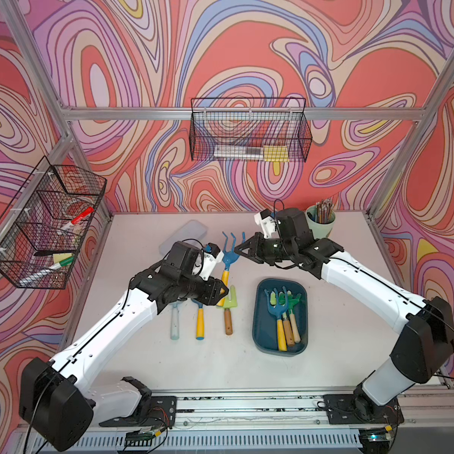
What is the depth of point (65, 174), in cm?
95.9
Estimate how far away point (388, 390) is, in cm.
58.2
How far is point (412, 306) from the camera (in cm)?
46.4
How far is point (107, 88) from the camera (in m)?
0.874
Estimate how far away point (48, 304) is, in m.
0.867
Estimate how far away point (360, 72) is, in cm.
84.6
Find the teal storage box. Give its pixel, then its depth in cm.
(265, 336), 87.0 cm
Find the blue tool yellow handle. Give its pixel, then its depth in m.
(278, 310), 0.926 m
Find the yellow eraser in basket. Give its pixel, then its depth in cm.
(280, 151), 92.7 cm
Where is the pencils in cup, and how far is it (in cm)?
(324, 208), 99.5 cm
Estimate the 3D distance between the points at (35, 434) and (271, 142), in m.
1.132
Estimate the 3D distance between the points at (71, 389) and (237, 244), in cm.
51.4
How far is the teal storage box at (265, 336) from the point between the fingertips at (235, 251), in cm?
29.7
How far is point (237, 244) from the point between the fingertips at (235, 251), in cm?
2.2
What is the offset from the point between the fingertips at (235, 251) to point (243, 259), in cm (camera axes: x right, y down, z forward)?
2.0, 2.2, -2.8
